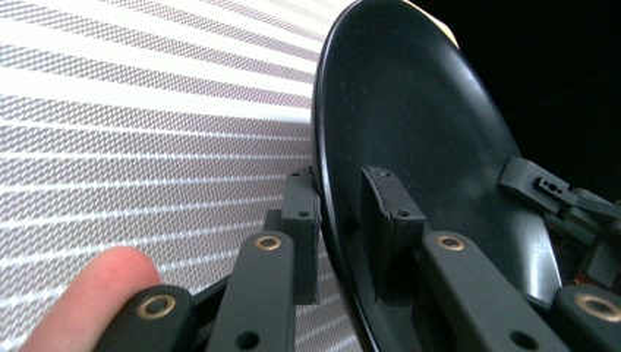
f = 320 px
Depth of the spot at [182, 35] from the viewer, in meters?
0.180 m
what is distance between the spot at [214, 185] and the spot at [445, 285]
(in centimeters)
13.1 cm
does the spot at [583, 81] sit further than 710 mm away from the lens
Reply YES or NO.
YES
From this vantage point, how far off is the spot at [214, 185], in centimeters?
16.4 cm
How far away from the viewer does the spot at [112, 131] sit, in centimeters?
14.0 cm
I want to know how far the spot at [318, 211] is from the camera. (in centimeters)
8.5 cm
